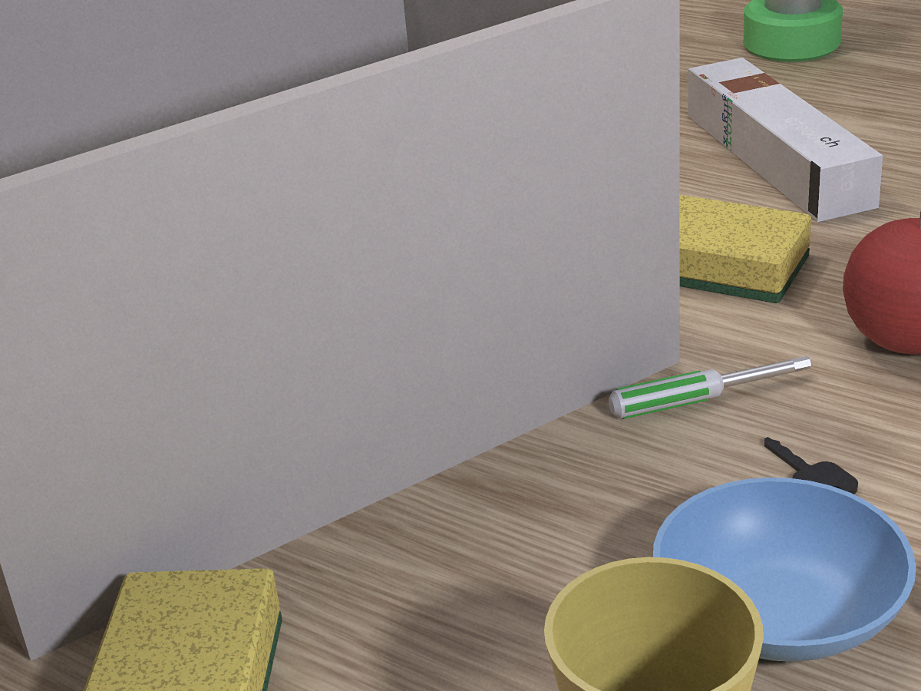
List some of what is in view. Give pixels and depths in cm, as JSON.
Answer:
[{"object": "sponge", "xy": [741, 248], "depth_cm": 87.5}, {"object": "box", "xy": [785, 140], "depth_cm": 97.3}]

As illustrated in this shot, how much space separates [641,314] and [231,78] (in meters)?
0.286

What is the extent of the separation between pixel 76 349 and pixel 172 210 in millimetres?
70

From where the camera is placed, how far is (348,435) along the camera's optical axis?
2.345ft

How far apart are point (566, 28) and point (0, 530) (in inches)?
13.30

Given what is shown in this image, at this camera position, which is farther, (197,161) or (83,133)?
(83,133)

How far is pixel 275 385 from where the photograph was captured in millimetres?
678

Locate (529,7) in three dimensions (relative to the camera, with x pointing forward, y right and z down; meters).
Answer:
(0.809, 0.038, -0.185)

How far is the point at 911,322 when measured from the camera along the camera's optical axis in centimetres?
78.0

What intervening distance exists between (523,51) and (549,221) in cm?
9.1

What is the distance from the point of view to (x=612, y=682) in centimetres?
59.2

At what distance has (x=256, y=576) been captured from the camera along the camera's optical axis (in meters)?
0.654

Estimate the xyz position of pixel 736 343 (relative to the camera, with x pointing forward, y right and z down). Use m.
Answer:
(0.841, 0.157, -0.001)

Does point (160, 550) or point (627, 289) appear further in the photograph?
point (627, 289)

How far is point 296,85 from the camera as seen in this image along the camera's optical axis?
0.907 meters

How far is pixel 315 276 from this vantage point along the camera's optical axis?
2.183 feet

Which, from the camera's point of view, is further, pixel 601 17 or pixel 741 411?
pixel 741 411

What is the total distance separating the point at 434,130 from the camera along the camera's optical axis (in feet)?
2.195
